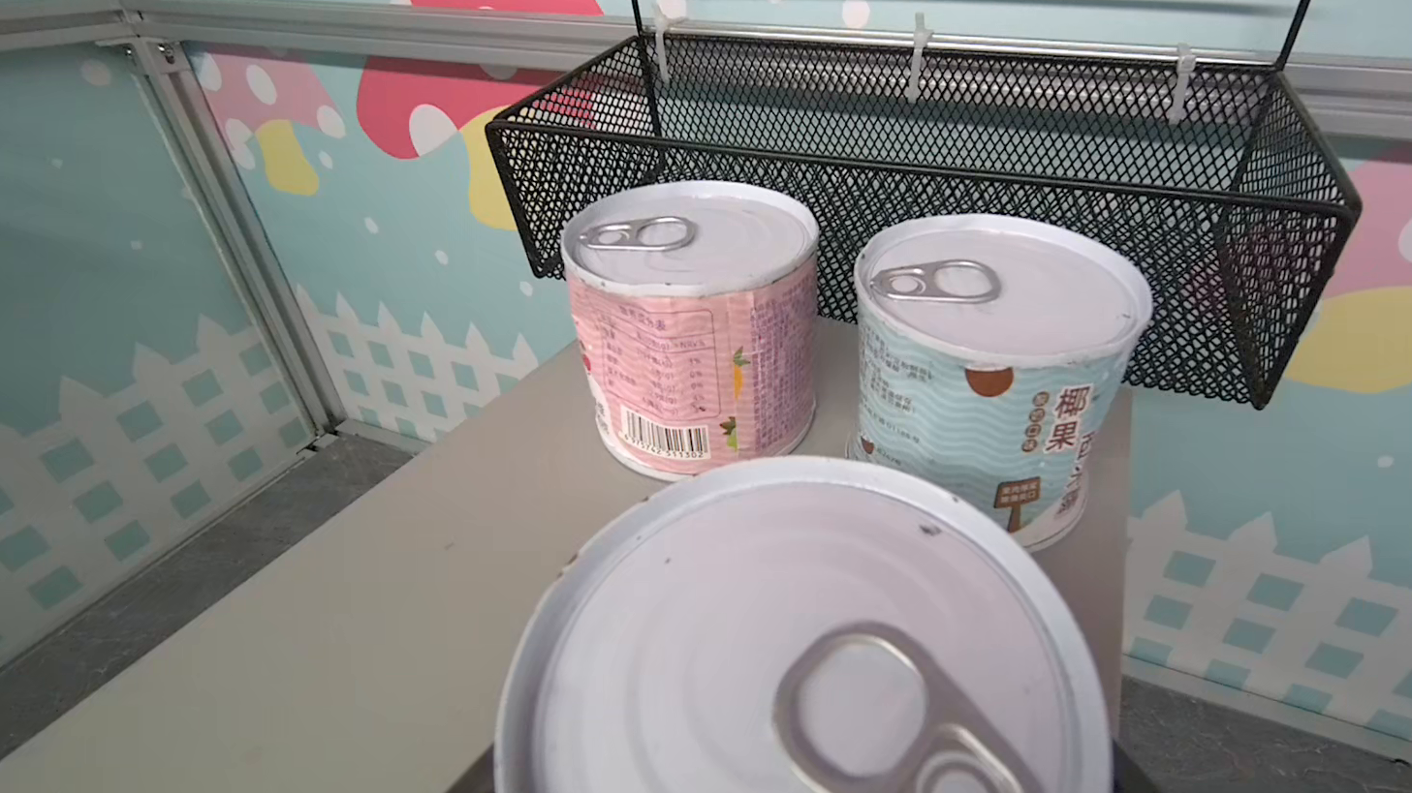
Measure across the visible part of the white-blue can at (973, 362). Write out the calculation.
True size ≈ 6.4 cm
Endpoints: (858, 322), (1108, 410)
Apparent size = √((1108 - 858)² + (410 - 322)²) = 265 px
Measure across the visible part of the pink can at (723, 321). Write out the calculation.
True size ≈ 6.9 cm
Endpoints: (582, 346), (815, 305)
Apparent size = √((815 - 582)² + (346 - 305)²) = 237 px
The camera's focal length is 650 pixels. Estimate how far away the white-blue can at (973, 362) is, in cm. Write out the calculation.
Depth = focal length · true size / apparent size = 650 · 6.4 / 265 = 15.7 cm
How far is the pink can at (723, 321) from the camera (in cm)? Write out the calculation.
Depth = focal length · true size / apparent size = 650 · 6.9 / 237 = 18.9 cm
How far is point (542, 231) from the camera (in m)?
0.347
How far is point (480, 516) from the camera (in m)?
0.188
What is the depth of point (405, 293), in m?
0.681
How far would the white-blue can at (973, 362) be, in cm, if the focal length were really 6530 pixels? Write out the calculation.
Depth = focal length · true size / apparent size = 6530 · 6.4 / 265 = 157.7 cm
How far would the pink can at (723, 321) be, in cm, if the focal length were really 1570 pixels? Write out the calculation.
Depth = focal length · true size / apparent size = 1570 · 6.9 / 237 = 45.7 cm
